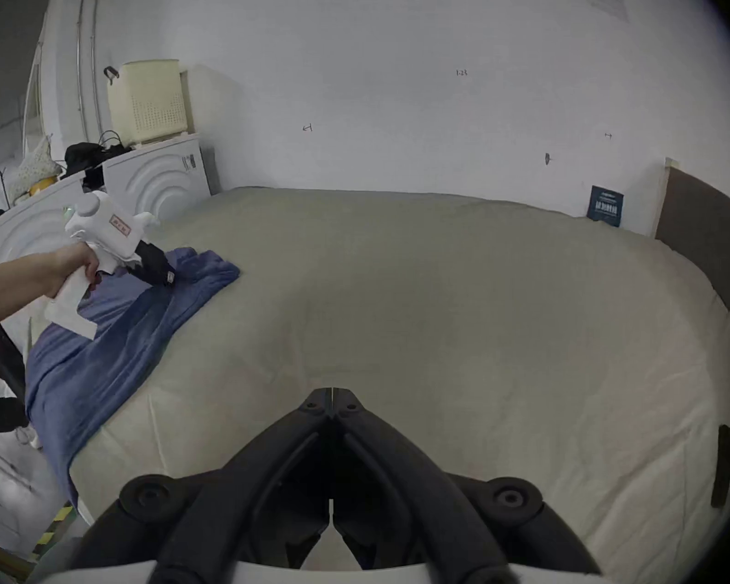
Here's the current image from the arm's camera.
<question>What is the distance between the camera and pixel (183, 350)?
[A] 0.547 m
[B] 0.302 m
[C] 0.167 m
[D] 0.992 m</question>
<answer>B</answer>
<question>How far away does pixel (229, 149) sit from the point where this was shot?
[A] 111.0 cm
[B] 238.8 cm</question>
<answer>A</answer>
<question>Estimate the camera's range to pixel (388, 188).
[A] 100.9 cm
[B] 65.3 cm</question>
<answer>A</answer>
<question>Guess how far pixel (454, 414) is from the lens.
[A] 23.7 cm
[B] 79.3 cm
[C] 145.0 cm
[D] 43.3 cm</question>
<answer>A</answer>
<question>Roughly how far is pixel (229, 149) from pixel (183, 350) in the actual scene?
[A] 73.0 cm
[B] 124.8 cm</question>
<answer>B</answer>
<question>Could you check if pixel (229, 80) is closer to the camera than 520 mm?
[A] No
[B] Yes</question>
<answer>A</answer>
